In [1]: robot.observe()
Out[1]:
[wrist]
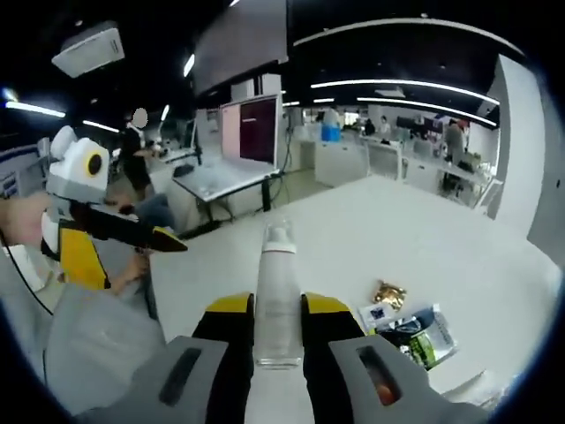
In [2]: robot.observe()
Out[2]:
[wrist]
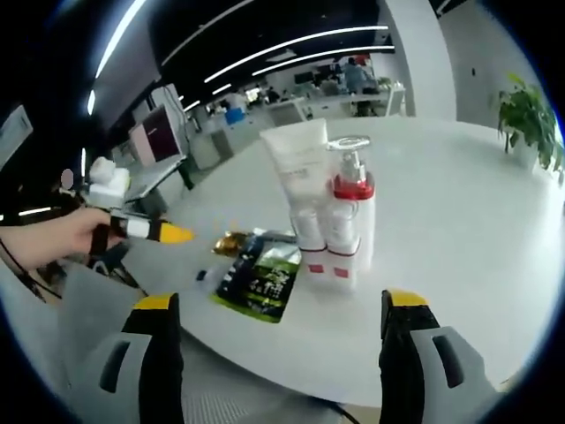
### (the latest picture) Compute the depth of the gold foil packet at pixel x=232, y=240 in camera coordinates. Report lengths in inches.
14.1 inches

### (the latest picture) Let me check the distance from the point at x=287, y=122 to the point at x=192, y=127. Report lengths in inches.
106.0 inches

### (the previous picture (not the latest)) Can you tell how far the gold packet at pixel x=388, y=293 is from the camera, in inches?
11.4 inches

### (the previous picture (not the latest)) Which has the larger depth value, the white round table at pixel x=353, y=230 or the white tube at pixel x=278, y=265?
the white round table

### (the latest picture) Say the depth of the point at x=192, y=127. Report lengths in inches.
140.4 inches

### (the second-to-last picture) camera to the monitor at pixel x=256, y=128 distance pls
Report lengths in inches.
22.8 inches

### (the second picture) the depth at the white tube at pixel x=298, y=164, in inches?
6.7 inches

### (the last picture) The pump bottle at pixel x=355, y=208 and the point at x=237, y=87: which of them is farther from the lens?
the point at x=237, y=87

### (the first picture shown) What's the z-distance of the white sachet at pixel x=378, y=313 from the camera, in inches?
10.0 inches

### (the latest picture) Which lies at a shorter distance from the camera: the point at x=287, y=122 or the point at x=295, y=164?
the point at x=295, y=164

